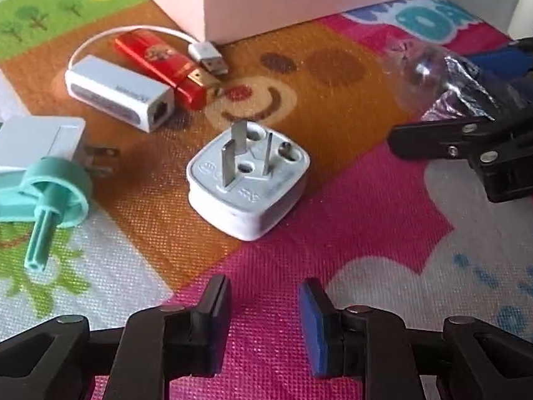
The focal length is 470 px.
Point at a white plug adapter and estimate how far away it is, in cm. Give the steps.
Location: (247, 180)
Edges: (209, 223), (283, 134)
Span in the image = sqrt((283 - 209)^2 + (223 - 134)^2) = 116 px
Physical span ≈ 4.7 cm
Distance = focal length * physical span / span in the image = 470 * 4.7 / 116 = 19.0 cm
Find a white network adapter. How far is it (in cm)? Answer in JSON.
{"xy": [119, 92], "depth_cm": 22.0}
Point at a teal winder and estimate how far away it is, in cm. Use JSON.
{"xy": [7, 185], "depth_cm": 16.9}
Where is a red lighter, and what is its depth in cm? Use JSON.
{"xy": [163, 64], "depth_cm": 25.0}
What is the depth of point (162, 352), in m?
0.081
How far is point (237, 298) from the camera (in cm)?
17.1
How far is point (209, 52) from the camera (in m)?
0.265
